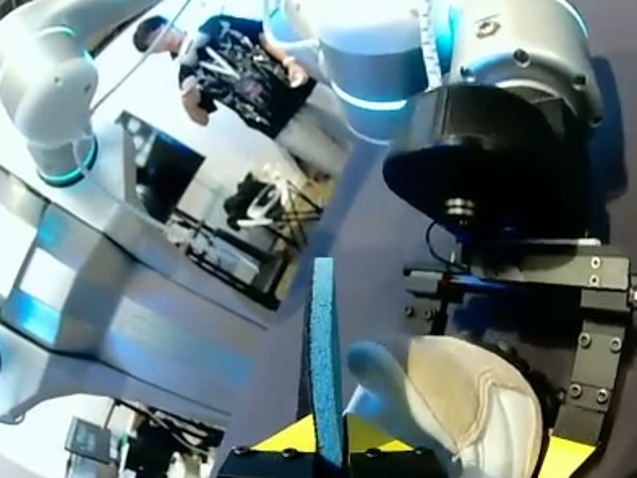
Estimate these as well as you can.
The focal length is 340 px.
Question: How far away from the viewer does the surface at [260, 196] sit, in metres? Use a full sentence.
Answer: Measured from the camera, the surface at [260, 196] is 2.36 m away.

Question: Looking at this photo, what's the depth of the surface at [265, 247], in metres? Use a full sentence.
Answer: From the lens, the surface at [265, 247] is about 2.86 m away.

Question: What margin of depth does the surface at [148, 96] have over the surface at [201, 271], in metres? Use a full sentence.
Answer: The offset in depth of the surface at [148, 96] relative to the surface at [201, 271] is 1.59 m.

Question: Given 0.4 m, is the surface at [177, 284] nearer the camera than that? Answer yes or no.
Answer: no

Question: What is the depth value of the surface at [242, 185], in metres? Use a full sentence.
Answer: The surface at [242, 185] lies at roughly 2.47 m from the camera.

